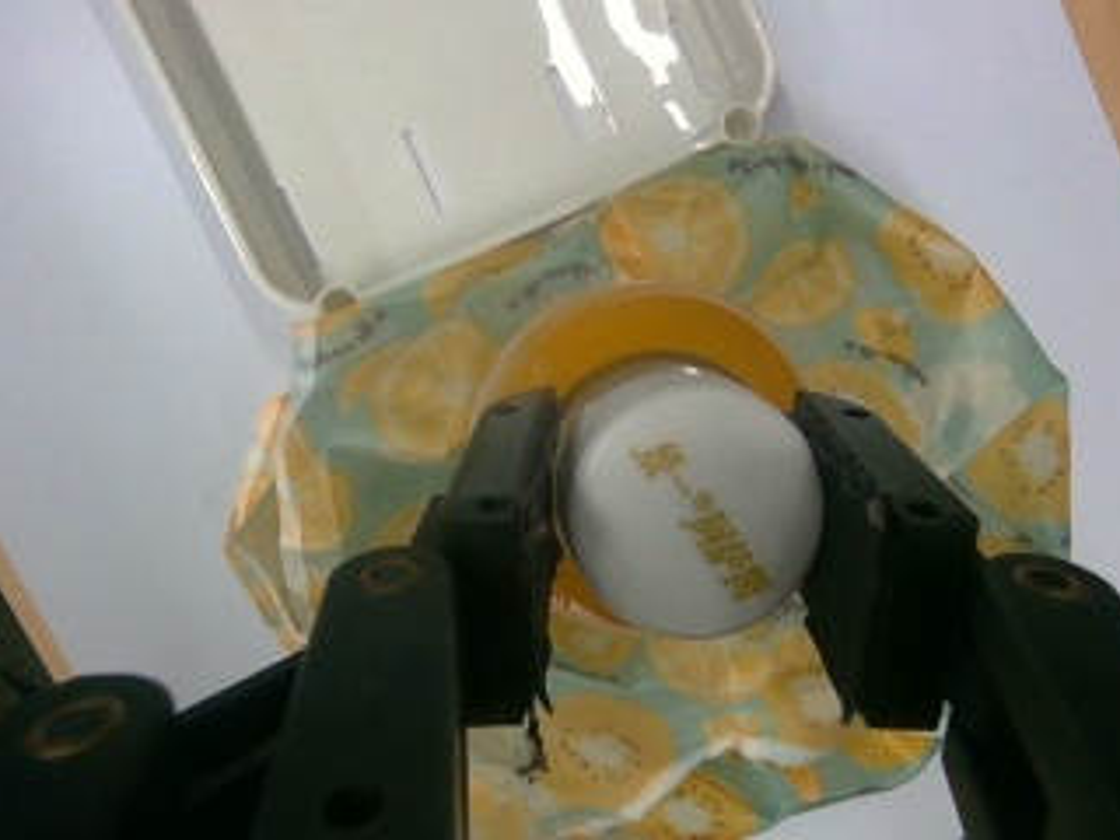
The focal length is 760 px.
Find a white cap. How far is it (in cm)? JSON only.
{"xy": [687, 481], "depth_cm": 9.0}
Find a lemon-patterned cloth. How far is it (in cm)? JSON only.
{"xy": [705, 743], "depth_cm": 25.4}
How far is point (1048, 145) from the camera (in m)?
0.335
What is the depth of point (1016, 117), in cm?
33.3
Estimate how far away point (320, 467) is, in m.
0.237
